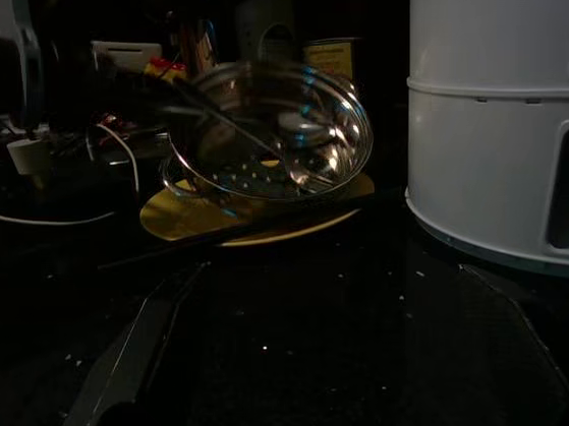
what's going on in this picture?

a shiny bowl-like vessel is tilted over a yellow plate on a dark surface, with a big white rounded object on the right and some clutter behind.

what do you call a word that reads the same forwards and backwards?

a palindrome

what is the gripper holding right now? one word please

nothing

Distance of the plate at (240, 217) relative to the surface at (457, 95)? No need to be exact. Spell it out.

one hundred eighty-five millimetres

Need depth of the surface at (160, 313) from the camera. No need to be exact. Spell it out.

eighty-one millimetres

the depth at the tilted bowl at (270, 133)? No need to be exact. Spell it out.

three hundred eighty millimetres

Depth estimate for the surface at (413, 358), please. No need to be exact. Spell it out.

two hundred three millimetres

